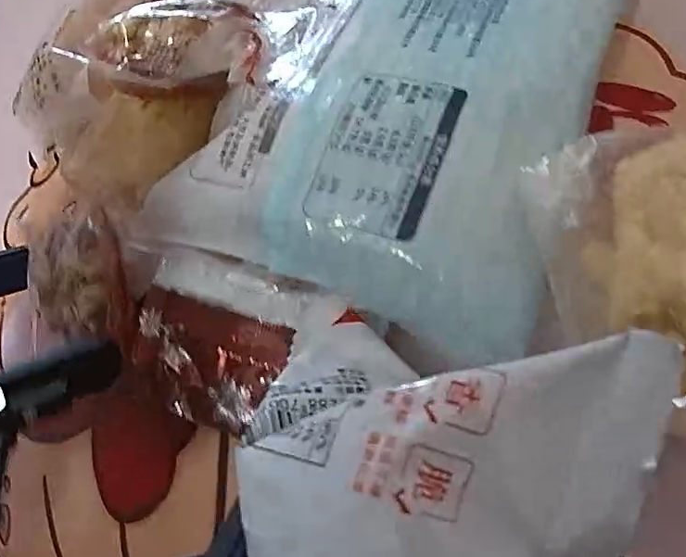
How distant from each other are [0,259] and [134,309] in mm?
74

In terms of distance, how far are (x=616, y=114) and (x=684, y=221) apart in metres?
0.056

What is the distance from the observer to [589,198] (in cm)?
11.0

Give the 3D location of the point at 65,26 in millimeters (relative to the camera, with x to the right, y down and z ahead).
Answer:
(-111, -102, 190)

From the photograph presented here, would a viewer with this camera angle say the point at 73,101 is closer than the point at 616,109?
No

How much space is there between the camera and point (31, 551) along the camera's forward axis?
0.192 m

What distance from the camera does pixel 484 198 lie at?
0.123 metres

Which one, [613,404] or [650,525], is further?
[650,525]

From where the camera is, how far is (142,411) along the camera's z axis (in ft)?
0.597

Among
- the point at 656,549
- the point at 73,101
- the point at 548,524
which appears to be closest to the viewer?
the point at 548,524

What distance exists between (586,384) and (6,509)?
242 mm

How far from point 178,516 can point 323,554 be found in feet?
0.322

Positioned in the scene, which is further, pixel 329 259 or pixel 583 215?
pixel 329 259

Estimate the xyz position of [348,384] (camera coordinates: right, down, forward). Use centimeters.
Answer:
(0.1, 2.0, 10.8)

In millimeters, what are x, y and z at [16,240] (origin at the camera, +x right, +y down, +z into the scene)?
(-168, -25, 257)

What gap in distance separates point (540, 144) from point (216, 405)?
0.111 meters

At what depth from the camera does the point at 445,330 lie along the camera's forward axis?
0.126m

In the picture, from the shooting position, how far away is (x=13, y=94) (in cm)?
32.4

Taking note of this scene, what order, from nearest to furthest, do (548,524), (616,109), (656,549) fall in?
(548,524) < (656,549) < (616,109)

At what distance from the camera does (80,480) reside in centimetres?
18.7

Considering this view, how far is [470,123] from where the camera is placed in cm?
12.9

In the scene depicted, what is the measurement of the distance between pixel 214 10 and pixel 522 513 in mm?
166

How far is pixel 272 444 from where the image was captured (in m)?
0.098
